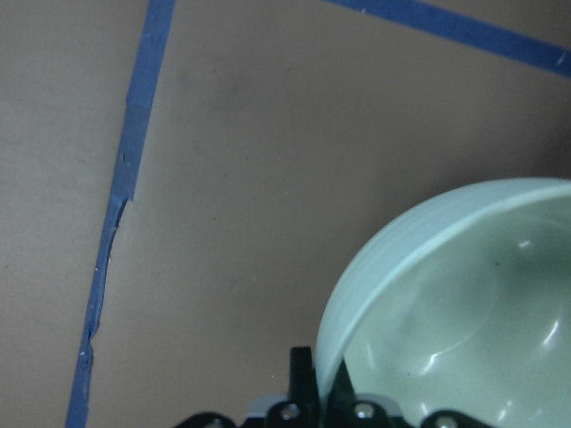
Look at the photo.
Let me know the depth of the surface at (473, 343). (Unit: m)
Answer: 0.18m.
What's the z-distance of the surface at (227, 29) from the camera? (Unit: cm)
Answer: 17cm.
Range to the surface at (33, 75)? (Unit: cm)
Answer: 18cm.
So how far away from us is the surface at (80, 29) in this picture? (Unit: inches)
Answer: 7in.
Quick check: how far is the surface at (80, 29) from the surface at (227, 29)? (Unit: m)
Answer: 0.06m.
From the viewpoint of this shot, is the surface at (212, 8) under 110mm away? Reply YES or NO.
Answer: NO.
